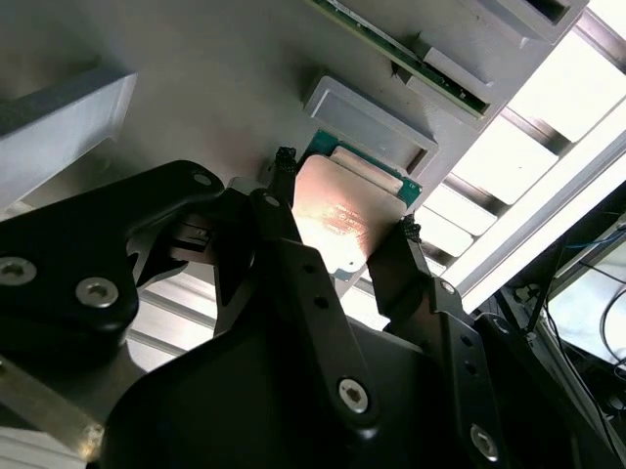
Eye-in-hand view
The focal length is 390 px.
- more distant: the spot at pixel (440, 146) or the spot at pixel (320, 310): The spot at pixel (440, 146)
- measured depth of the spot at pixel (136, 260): 3.6 inches
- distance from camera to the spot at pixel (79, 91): 5.3 inches
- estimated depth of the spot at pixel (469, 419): 2.7 inches
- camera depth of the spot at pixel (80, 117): 5.4 inches
